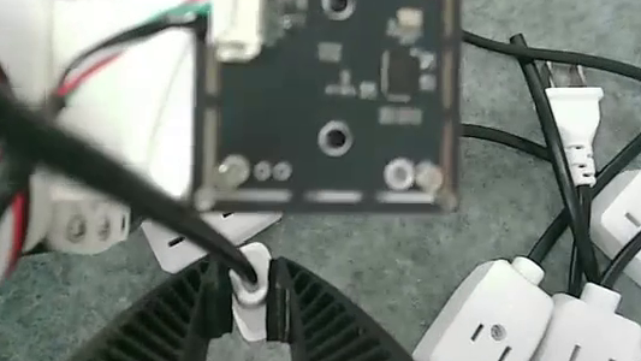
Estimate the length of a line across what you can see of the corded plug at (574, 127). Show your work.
True span: about 4.0 cm
Opposite edges: (574, 87), (574, 184)
Span in the image = 184 - 87 = 97 px
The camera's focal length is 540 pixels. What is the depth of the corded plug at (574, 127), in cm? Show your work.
Distance = focal length * true span / span in the image = 540 * 4.0 / 97 = 22.3 cm
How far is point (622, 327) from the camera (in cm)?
19.2
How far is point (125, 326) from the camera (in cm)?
9.9
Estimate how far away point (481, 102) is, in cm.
22.7
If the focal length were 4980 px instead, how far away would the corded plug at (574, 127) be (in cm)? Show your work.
Distance = focal length * true span / span in the image = 4980 * 4.0 / 97 = 205.4 cm
